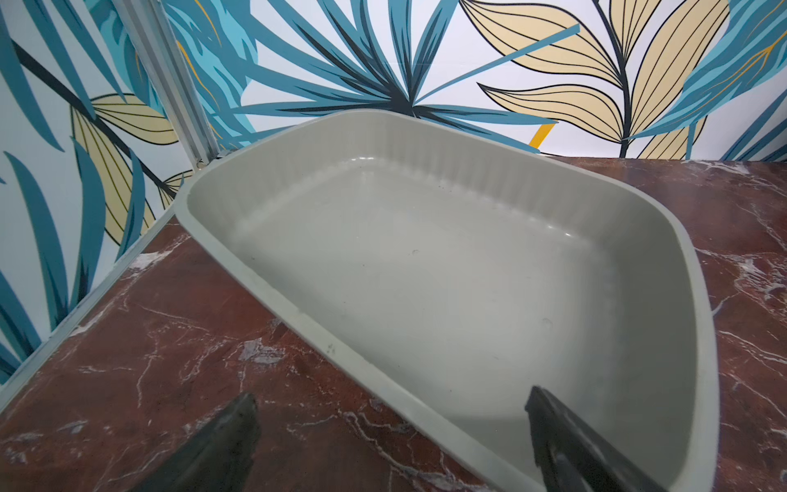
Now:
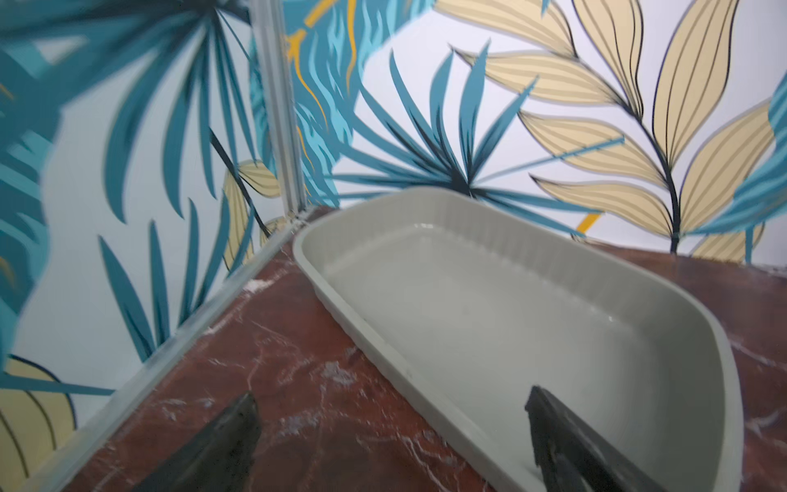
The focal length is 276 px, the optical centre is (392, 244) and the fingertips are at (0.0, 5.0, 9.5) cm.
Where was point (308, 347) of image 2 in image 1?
[221, 327]
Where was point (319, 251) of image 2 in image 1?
[223, 205]
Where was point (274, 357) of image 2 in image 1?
[174, 348]
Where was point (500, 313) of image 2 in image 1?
[454, 247]
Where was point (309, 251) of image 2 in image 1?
[203, 206]
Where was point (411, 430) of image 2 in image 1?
[355, 402]
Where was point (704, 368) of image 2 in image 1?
[670, 274]
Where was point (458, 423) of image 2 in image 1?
[397, 401]
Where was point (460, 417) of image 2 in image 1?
[399, 393]
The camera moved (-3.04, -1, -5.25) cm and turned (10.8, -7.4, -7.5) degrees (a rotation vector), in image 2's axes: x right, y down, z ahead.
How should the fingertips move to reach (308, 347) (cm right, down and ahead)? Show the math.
Match in image 1: (221, 327)
Lens distortion: small
With the camera's turn undone = (221, 327) rotated by (-10.8, 7.4, 7.5) degrees = (245, 358)
Parallax in x = 245 - 308 = -63 px
Pixels from centre = 245 - 392 = -147 px
Depth = (focal length × move right - pixels from centre × move ahead) / parallax = (276 × (-3.04) - (-147) × (-5.25)) / (-63) = (-839.04 - 771.75) / (-63) = -1610.79 / (-63) = 25.6 cm
Right of the camera ≈ -7.8 cm
Down from the camera ≈ 8.9 cm
Offset = (right, down, depth) - fingertips = (-7.8, 8.9, 25.6) - (0.0, 5.0, 9.5) = (-7.8, 3.9, 16.1) cm
If I closed now, would that point be between the fingertips? no
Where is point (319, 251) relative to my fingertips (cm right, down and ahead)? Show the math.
Match in image 1: (223, 205)
Lens distortion: small
With the camera's turn undone = (223, 205) rotated by (-10.8, 7.4, 7.5) degrees = (273, 240)
Parallax in x = 273 - 319 = -46 px
Pixels from centre = 273 - 392 = -119 px
Depth = (focal length × move right - pixels from centre × move ahead) / parallax = (276 × (-3.04) - (-119) × (-5.25)) / (-46) = (-839.04 - 624.75) / (-46) = -1463.79 / (-46) = 31.8 cm
Right of the camera = (x - centre x) × depth / focal length = (319 - 392) × 31.8 / 276 = -8.4 cm
Down from the camera = (y - centre y) × depth / focal length = (251 - 244) × 31.8 / 276 = 0.8 cm
Offset = (right, down, depth) - fingertips = (-8.4, 0.8, 31.8) - (0.0, 5.0, 9.5) = (-8.4, -4.2, 22.3) cm
If I closed now, would that point be between the fingertips? no
